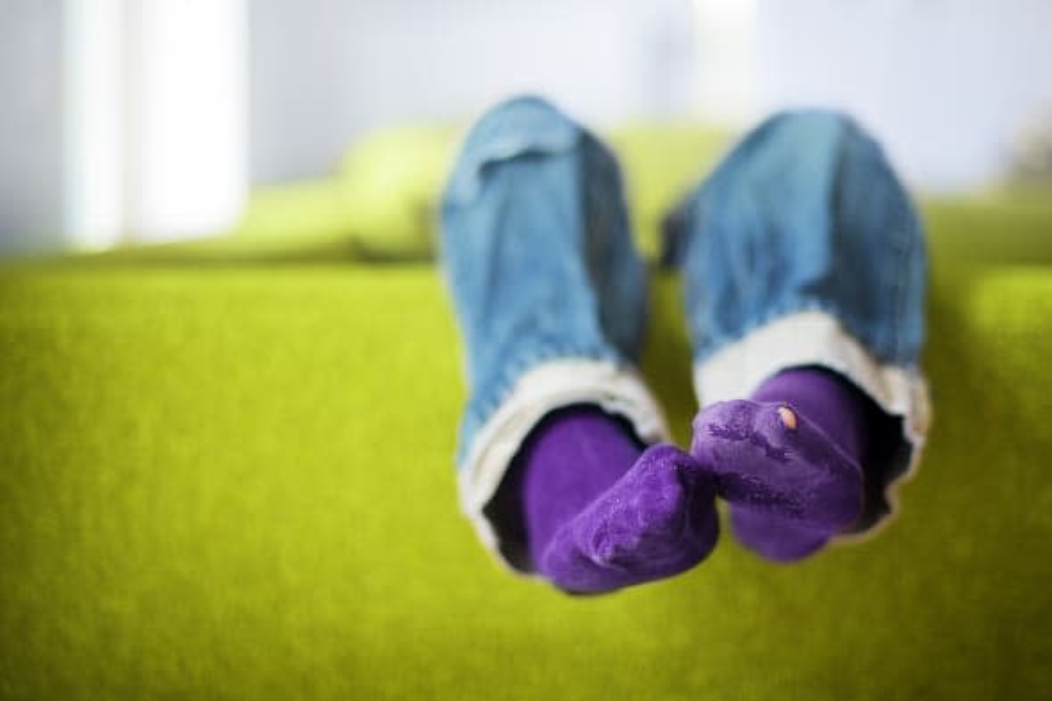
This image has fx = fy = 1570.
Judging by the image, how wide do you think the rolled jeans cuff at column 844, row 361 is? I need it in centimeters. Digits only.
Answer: 15.6
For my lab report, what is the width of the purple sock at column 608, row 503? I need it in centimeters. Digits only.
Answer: 10.6
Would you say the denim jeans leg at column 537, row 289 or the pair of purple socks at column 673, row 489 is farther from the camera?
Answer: denim jeans leg
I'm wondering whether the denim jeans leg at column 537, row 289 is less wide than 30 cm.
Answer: yes
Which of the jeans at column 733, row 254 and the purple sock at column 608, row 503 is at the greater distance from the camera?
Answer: jeans
